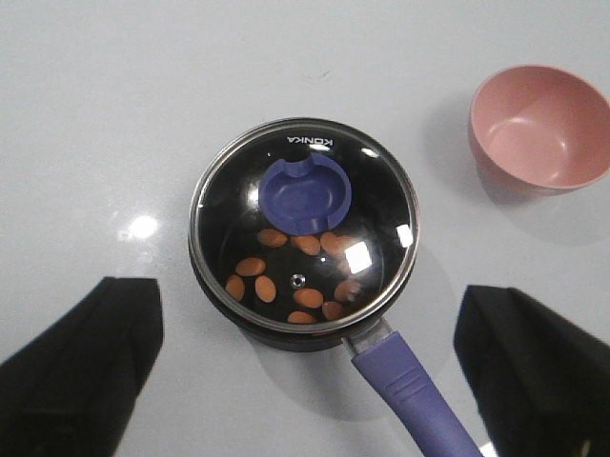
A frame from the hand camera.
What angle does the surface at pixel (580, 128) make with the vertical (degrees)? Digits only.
31
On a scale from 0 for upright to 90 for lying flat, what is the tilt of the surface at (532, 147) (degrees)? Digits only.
87
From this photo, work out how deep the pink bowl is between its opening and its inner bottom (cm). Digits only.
4.9
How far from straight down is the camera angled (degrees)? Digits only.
22
